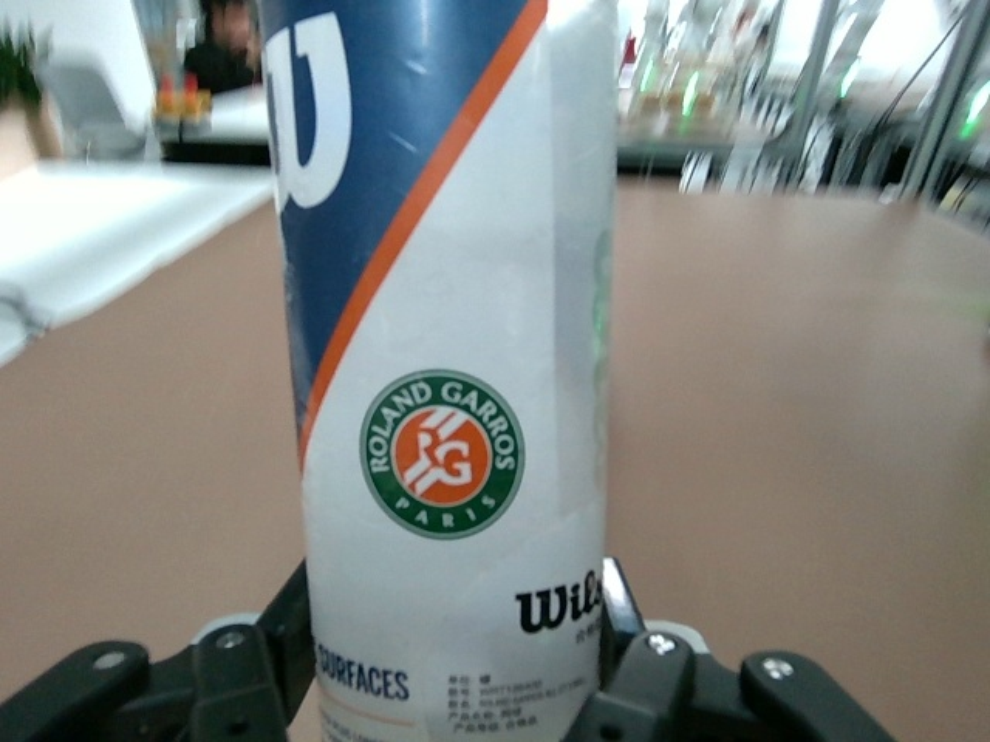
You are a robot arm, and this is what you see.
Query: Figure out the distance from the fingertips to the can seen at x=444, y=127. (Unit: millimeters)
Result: 124 mm
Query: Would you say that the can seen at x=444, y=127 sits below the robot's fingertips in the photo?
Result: no
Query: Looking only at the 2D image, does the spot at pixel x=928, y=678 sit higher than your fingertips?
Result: no
